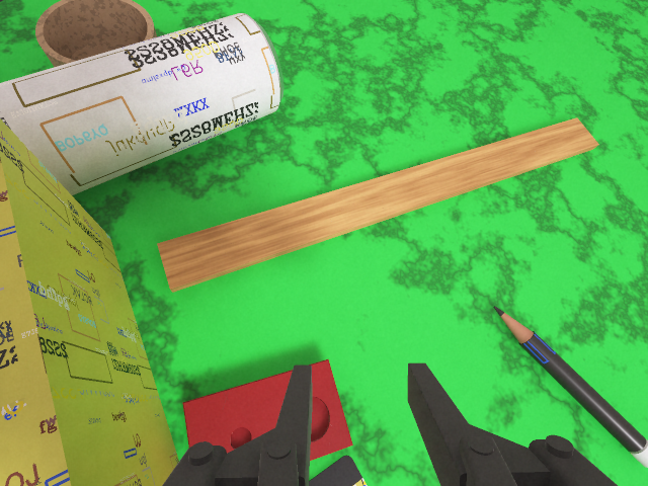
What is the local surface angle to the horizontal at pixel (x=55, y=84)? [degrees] 0°
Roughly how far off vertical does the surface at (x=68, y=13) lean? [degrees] 1°
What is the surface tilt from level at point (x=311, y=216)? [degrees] 0°
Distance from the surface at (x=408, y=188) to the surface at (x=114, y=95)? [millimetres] 156 millimetres
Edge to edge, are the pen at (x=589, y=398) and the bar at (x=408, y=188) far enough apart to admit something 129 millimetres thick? nope
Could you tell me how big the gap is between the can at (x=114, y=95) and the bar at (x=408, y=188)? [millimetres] 39 millimetres
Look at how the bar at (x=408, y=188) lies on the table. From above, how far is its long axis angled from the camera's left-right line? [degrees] 23°
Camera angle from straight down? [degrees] 25°
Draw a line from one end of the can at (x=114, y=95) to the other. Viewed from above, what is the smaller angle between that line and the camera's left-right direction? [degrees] 35°
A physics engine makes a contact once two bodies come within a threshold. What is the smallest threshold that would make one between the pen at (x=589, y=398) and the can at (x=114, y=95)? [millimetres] 162 millimetres
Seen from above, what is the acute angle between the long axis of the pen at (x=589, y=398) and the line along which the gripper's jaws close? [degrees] 48°
